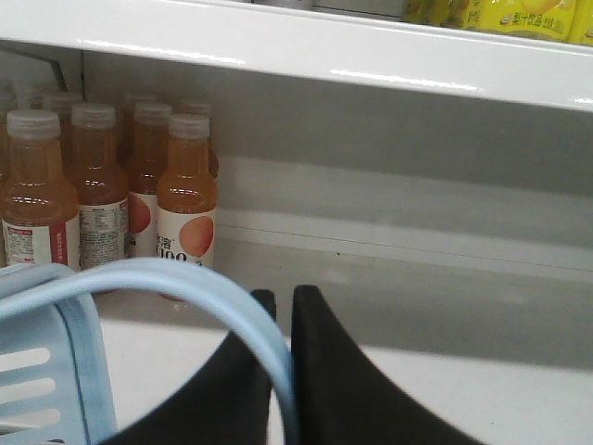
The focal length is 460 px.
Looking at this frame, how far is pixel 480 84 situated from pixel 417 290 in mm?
417

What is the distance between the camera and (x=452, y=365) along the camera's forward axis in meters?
0.470

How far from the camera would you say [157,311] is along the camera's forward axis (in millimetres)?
485

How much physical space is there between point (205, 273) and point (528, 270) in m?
0.681

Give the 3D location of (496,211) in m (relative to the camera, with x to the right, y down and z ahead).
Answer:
(0.301, 0.013, 0.638)

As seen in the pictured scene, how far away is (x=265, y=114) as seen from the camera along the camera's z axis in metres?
0.605

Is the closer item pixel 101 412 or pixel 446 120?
pixel 101 412

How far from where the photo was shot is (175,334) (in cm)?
45.6

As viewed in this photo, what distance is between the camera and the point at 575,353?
1.681ft

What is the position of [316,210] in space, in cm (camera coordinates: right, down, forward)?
(5.1, 1.2, 65.5)

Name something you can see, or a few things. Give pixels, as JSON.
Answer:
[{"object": "light blue basket", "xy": [54, 377]}]

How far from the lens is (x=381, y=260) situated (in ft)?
2.184

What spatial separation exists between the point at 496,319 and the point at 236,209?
1.212 feet

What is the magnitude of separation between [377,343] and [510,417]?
0.137 m

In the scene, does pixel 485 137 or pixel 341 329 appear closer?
pixel 341 329

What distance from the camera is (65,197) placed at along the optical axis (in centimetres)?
42.0

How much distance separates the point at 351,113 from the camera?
597 mm

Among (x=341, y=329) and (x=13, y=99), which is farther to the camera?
(x=13, y=99)
